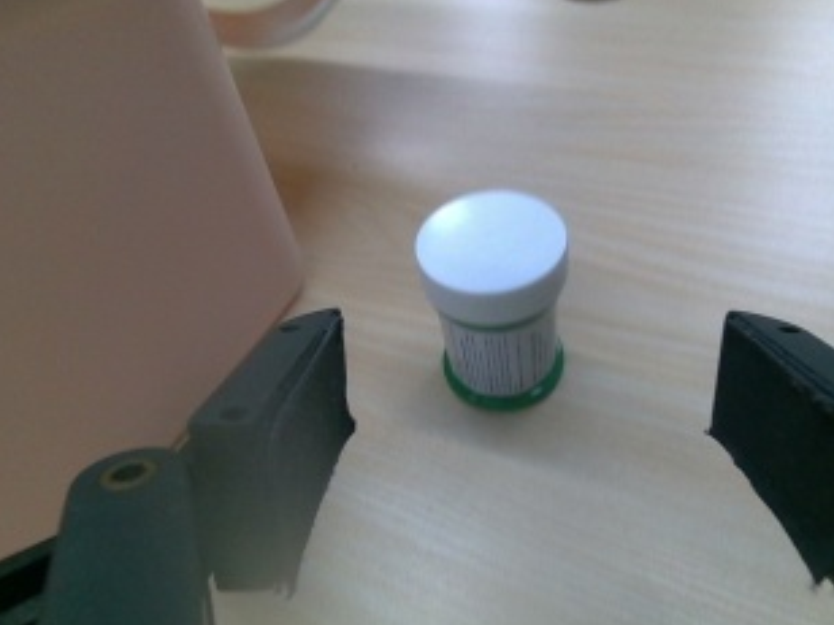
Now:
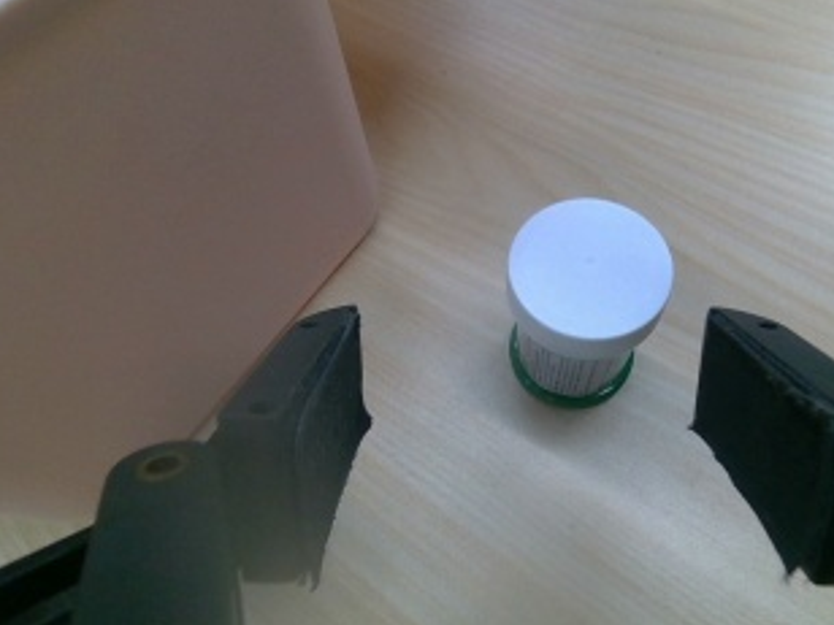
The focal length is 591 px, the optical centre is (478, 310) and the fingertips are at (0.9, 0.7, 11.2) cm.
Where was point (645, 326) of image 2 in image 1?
[553, 270]
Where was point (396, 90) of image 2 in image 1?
[313, 188]
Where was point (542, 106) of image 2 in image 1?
[448, 178]
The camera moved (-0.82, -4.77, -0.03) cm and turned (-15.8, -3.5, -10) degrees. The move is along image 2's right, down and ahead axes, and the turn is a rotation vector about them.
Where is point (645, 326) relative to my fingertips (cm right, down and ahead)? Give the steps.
In image 1: (553, 270)
Lens distortion: small
Without the rotation = (553, 270) rotated by (15.8, 3.5, 10) degrees = (616, 117)
Shift in y = 117 - 326 = -209 px
Pixels from centre = 117 - 310 = -193 px
Depth = (focal length * move down - pixels from centre * move ahead) / shift = (591 * (-4.77) - (-193) * (-0.03)) / (-209) = (-2819.07 - 5.79) / (-209) = -2824.86 / (-209) = 13.5 cm
Right of the camera = (x - centre x) * depth / focal length = (645 - 478) * 13.5 / 591 = 3.8 cm
Down from the camera = (y - centre y) * depth / focal length = (326 - 310) * 13.5 / 591 = 0.4 cm
Offset = (right, down, depth) - fingertips = (3.8, 0.4, 13.5) - (0.9, 0.7, 11.2) = (2.9, -0.3, 2.3) cm
Between the fingers? no
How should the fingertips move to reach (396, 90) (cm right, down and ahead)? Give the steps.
In image 1: (313, 188)
Lens distortion: small
Without the rotation = (313, 188) rotated by (15.8, 3.5, 10) degrees = (376, -21)
Shift in y = -21 - 90 = -111 px
Pixels from centre = -21 - 310 = -331 px
Depth = (focal length * move down - pixels from centre * move ahead) / shift = (591 * (-4.77) - (-331) * (-0.03)) / (-111) = (-2819.07 - 9.93) / (-111) = -2829 / (-111) = 25.5 cm
Right of the camera = (x - centre x) * depth / focal length = (396 - 478) * 25.5 / 591 = -3.5 cm
Down from the camera = (y - centre y) * depth / focal length = (90 - 310) * 25.5 / 591 = -9.5 cm
Offset = (right, down, depth) - fingertips = (-3.5, -9.5, 25.5) - (0.9, 0.7, 11.2) = (-4.4, -10.2, 14.3) cm
Between the fingers? no
